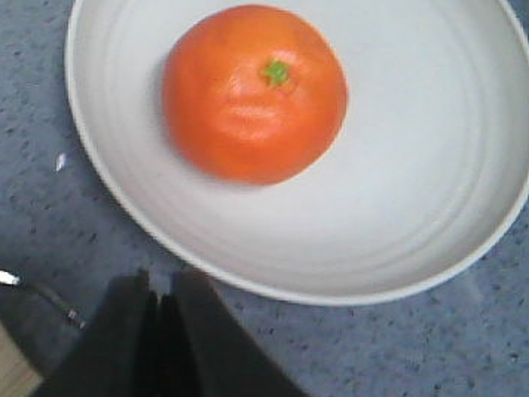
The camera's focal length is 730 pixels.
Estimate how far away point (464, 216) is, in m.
0.299
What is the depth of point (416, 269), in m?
0.285
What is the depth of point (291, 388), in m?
0.083
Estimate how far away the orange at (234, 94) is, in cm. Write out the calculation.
Real span ≈ 7.0 cm
Endpoints: (162, 94), (346, 94)
Apparent span = 346 - 162 = 184 px
Distance from the camera = focal length × real span / apparent span = 730 × 7.0 / 184 = 27.8 cm
